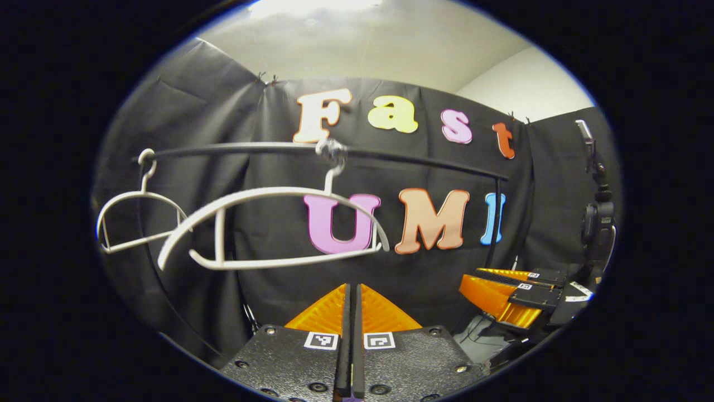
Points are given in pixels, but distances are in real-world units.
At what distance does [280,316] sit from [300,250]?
1.284 feet

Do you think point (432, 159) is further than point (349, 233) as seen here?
No

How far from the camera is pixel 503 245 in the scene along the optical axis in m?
0.565

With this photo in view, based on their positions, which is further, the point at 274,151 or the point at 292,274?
the point at 292,274

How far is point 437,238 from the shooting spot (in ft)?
2.105

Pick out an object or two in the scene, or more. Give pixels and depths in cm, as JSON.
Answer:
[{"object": "black rail", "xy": [418, 159], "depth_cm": 25.7}]

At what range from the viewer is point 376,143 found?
639mm

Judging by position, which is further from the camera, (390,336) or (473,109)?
(473,109)

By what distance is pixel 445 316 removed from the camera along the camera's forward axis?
1.960 feet

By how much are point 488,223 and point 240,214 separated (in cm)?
105.8

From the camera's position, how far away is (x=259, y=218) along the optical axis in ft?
2.037

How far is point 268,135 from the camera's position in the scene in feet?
2.128

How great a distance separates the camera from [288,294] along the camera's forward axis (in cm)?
58.2

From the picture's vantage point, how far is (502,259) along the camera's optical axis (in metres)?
0.556

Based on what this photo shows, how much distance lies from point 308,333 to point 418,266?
65.2cm

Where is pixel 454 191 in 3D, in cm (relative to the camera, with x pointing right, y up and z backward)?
(39.0, 5.2, -63.2)

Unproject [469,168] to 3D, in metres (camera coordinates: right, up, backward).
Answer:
(0.206, 0.073, -0.274)

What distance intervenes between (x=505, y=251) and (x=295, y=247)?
89.2 cm
